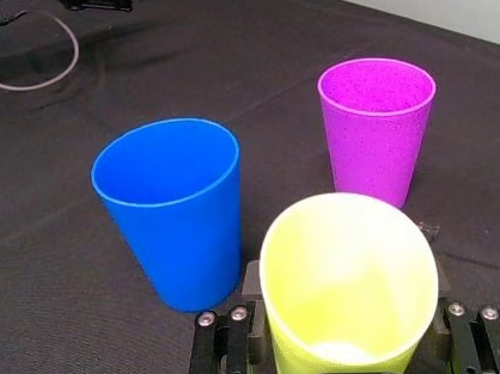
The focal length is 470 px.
- Whats the length of the blue cup at 166,178
In inches, please. Answer in JSON.
- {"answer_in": 3.6}
- Is the blue cup at 166,178 more than 4.9 in in width? Answer in JSON.
- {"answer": false}
- distance from the yellow-green cup at 334,270 to the blue cup at 166,178 (inches)? Answer in JSON.
- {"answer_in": 4.3}
- Now determine: the purple cup at 376,100 or the yellow-green cup at 334,270, which is farther from the camera? Answer in JSON.
- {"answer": "purple cup"}
